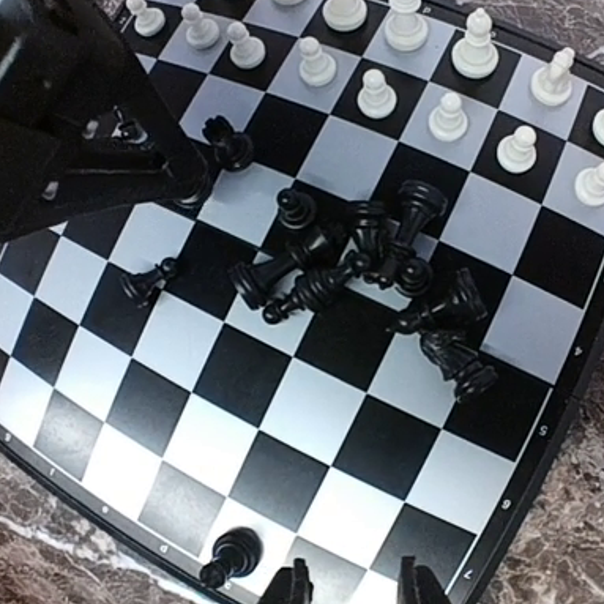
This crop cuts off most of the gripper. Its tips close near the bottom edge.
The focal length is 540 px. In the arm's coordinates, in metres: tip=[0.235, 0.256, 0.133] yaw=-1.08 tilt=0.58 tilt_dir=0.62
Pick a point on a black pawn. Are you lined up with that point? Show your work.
Black pawn: pixel (237, 551)
Going straight down, the gripper lands at: (378, 486)
Gap right in the picture ≈ -0.054 m
Gap up in the picture ≈ -0.027 m
Picture right, in the arm's axes = (cos(yaw), sin(yaw)) = (cos(-1.08), sin(-1.08)) = (0.471, -0.882)
Picture up, in the arm's axes = (-sin(yaw), cos(yaw)) = (0.882, 0.471)
Move = gap right × picture right + gap up × picture up = -0.054 × (0.471, -0.882) + (-0.027) × (0.882, 0.471) = (-0.049, 0.035) m
Target = tip + move = (0.235, 0.256) + (-0.049, 0.035) = (0.186, 0.291) m
Distance to move = √((-0.049)² + 0.035²) = 0.060 m
Lined up (within 0.02 m)? 0.060 ≥ 0.02, so no
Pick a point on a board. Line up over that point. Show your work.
Board: pixel (188, 420)
Going straight down, the gripper lands at: (378, 486)
Gap right in the picture ≈ -0.076 m
Gap up in the picture ≈ 0.024 m
Picture right, in the arm's axes = (cos(yaw), sin(yaw)) = (cos(-1.08), sin(-1.08)) = (0.471, -0.882)
Picture up, in the arm's axes = (-sin(yaw), cos(yaw)) = (0.882, 0.471)
Move = gap right × picture right + gap up × picture up = -0.076 × (0.471, -0.882) + 0.024 × (0.882, 0.471) = (-0.015, 0.078) m
Target = tip + move = (0.235, 0.256) + (-0.015, 0.078) = (0.220, 0.334) m
Distance to move = √((-0.015)² + 0.078²) = 0.079 m
Lined up already (within 0.02 m)? 0.079 ≥ 0.02, so no
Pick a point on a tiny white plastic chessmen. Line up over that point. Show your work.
Tiny white plastic chessmen: pixel (150, 18)
Going straight down, the gripper lands at: (378, 486)
Gap right in the picture ≈ -0.107 m
Gap up in the picture ≈ 0.212 m
Picture right, in the arm's axes = (cos(yaw), sin(yaw)) = (cos(-1.08), sin(-1.08)) = (0.471, -0.882)
Picture up, in the arm's axes = (-sin(yaw), cos(yaw)) = (0.882, 0.471)
Move = gap right × picture right + gap up × picture up = -0.107 × (0.471, -0.882) + 0.212 × (0.882, 0.471) = (0.137, 0.194) m
Target = tip + move = (0.235, 0.256) + (0.137, 0.194) = (0.372, 0.450) m
Distance to move = √(0.137² + 0.194²) = 0.237 m
Lined up already (within 0.02 m)? 0.237 ≥ 0.02, so no
